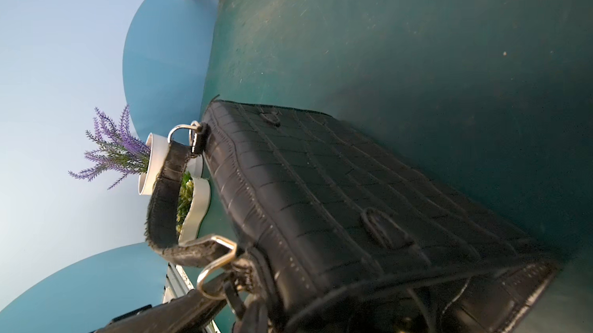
Work out how far the gripper fingertips are from the black textured bag at (325, 197). (in cm) Just the number.
=> 5.5
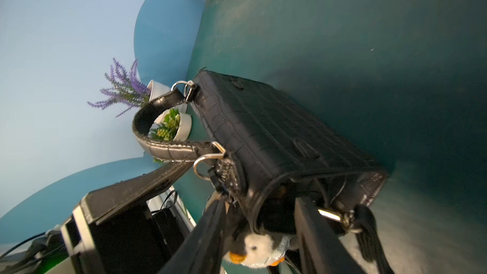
Work out how far the gripper fingertips are from the bag at (266, 129). (in cm) Just the number.
=> 6.4
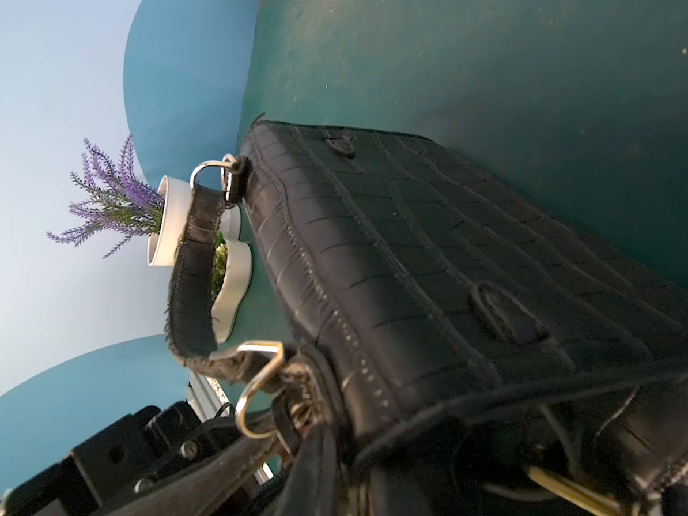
Work out how far the gripper fingertips are from the bag at (444, 273). (in cm) Just the number.
=> 6.0
